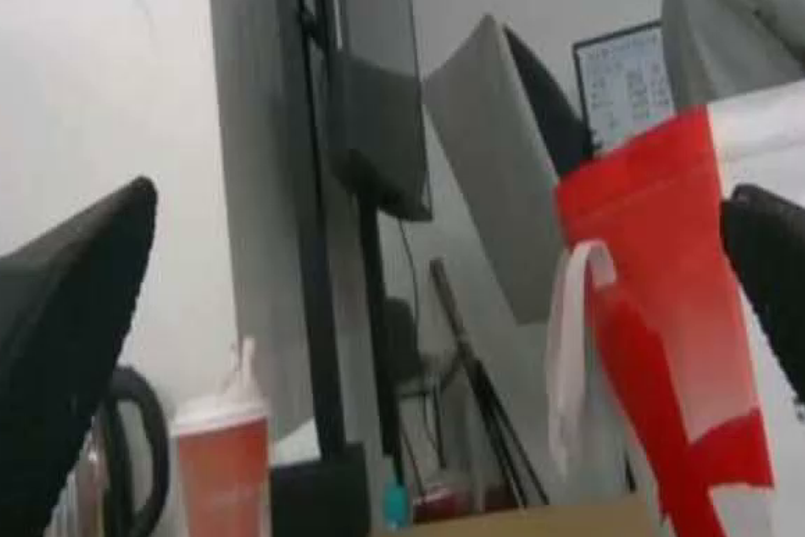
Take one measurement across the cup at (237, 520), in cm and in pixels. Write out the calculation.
Real span: about 6.8 cm
Endpoints: (188, 524), (270, 519)
Span in pixels = sqrt((270 - 188)^2 + (524 - 519)^2) = 82 px
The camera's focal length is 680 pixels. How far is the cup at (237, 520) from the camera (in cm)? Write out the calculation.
Depth = focal length * real span / span in pixels = 680 * 6.8 / 82 = 56.4 cm
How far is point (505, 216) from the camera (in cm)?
213.4
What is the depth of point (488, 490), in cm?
339.4
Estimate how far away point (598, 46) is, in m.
2.915
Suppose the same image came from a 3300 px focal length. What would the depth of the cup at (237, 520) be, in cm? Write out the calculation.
Depth = focal length * real span / span in pixels = 3300 * 6.8 / 82 = 273.7 cm
